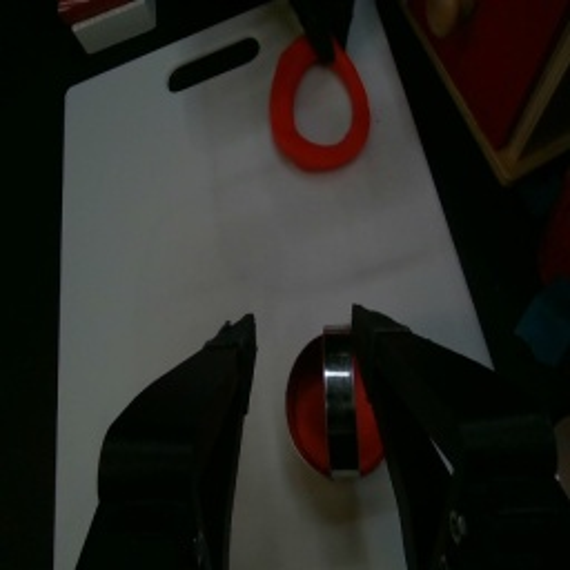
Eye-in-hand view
What's the range from the camera to point (121, 323) (millimeters)? Digits only.
232

What's the range from the camera to point (433, 219) (millimeters)? Digits only.
211

What's the range from the camera to point (74, 74) (millimeters)? Digits only.
309

What's the range from the camera to point (370, 197) (millimeters)? Digits only.
223

